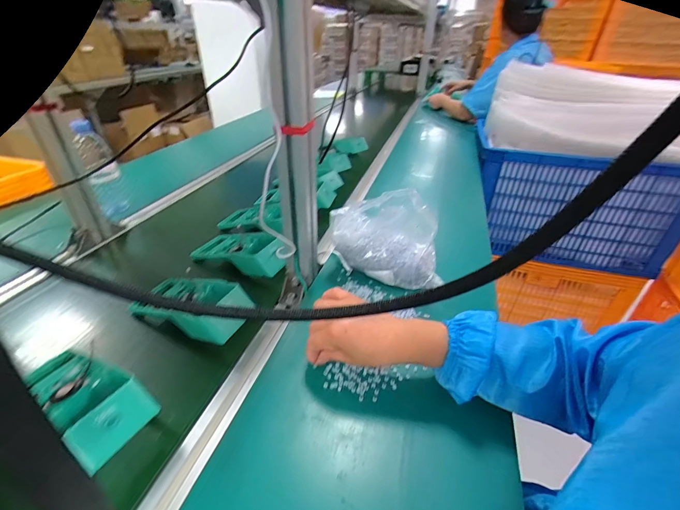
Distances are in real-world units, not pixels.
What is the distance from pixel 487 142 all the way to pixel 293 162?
94.3 centimetres

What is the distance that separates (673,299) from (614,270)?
192 mm

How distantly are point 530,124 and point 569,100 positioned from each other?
0.446 feet

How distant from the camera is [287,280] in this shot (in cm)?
54.4

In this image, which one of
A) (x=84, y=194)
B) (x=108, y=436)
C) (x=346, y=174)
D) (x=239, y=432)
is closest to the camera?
(x=108, y=436)

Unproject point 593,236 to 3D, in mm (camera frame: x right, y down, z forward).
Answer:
(858, -64, 1127)

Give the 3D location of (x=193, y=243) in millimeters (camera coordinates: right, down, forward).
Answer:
(-369, -29, 842)

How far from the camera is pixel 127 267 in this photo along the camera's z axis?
2.314 feet

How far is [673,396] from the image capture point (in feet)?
0.638

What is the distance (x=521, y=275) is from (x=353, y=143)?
81.9 centimetres

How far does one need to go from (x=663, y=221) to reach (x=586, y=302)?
0.368m

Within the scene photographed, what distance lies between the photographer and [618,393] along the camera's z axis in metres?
0.235

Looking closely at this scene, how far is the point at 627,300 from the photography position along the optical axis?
1.210 metres

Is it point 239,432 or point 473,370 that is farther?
point 239,432

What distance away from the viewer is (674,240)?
1067 millimetres

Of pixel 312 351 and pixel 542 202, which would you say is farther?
pixel 542 202

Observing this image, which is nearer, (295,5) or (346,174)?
(295,5)

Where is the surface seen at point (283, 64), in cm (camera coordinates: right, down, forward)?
(-6.3, -21.4, 37.6)

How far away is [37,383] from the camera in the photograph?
0.386 metres

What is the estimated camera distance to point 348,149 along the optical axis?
3.751 ft

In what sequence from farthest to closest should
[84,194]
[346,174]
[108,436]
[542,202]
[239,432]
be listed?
[542,202], [346,174], [84,194], [239,432], [108,436]

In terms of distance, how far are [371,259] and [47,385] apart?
0.454 m

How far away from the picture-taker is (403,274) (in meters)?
0.563
